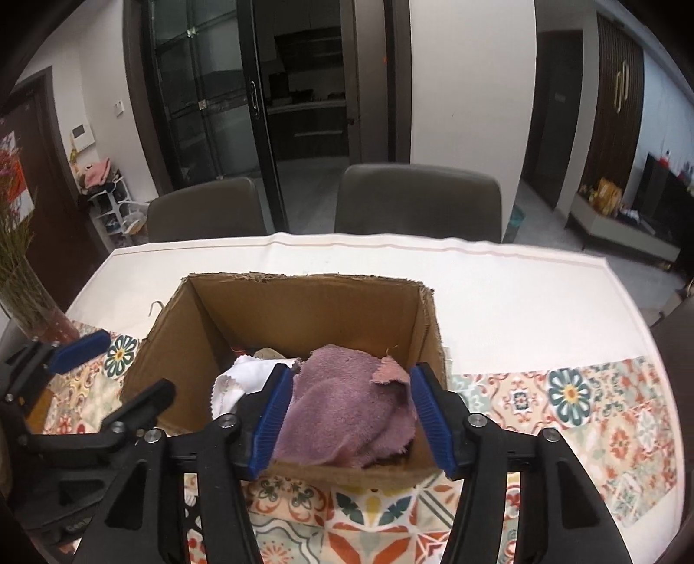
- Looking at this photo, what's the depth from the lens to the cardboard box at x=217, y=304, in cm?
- Estimated at 25.4 cm.
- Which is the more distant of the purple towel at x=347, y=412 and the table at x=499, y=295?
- The table lies farther out.
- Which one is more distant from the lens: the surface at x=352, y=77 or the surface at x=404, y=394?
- Looks like the surface at x=352, y=77.
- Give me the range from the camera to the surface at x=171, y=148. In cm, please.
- About 120.3 cm.
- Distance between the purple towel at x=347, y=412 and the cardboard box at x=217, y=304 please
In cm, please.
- My estimate is 16.9 cm.
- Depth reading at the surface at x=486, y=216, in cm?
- The camera is 51.6 cm from the surface at x=486, y=216.
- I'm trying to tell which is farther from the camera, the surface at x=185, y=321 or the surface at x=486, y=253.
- The surface at x=486, y=253.
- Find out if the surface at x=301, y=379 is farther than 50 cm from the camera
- no
